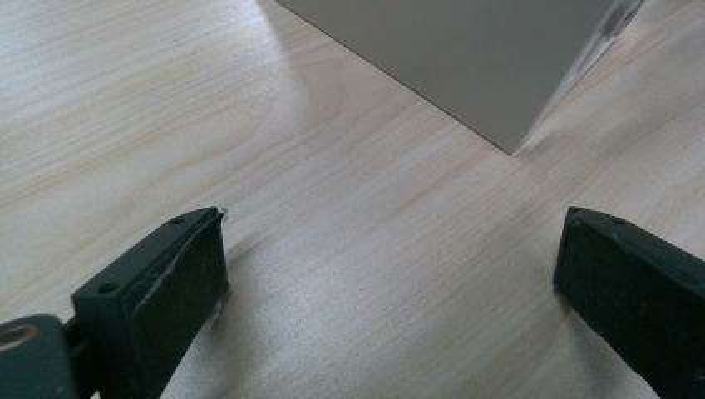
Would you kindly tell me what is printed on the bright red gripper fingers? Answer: The gripper fingers are actually black rather than bright red, and no printing is visible on them.
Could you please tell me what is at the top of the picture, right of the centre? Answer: It is part of a flat-sided, grey box-like object with a sharp corner.
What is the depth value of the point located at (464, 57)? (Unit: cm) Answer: 10.6
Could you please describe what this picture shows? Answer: Two black gripper fingers reach in from the lower left and right over a light wood-grain surface, with part of a grey box-like object at the top.
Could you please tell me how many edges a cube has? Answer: Twelve edges.
